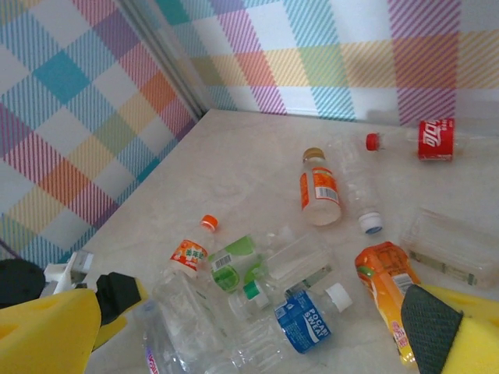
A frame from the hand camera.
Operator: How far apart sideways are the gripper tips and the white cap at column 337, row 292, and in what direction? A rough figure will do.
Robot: Right by 11 centimeters.
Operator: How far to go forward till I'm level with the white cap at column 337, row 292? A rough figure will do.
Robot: 21 centimeters.
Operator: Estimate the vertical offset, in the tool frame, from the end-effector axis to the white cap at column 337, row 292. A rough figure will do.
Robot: Down by 21 centimeters.
